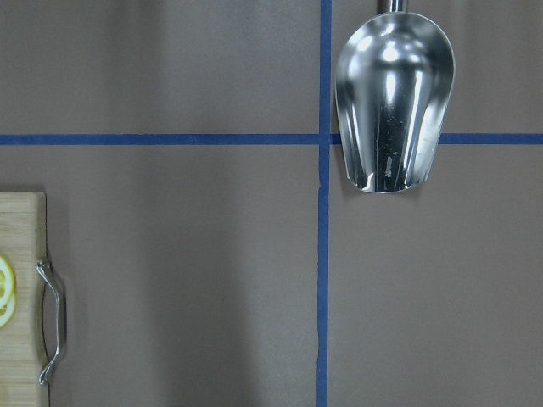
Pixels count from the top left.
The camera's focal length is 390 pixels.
**How far is the metal scoop seen at (x=392, y=97) from the spot at (x=463, y=211)?**
12.7 cm

**Find the distance between the metal scoop seen at (x=392, y=97) and the camera.**
33.1 cm

**Distance of the spot at (x=488, y=136) from the lens?**
35.9 cm

**distance camera the spot at (x=157, y=254)**
37.0 cm

**How far does the spot at (x=186, y=191) lie from the point of view of this shot?**
36.7 cm

**Could you estimate how far the spot at (x=87, y=315) is from the camera?**
37.2 cm

**Could you estimate how far the spot at (x=330, y=358) is from the camera?**
36.9 cm

**Guess how far the spot at (x=463, y=211) is from the lens.**
36.2 cm

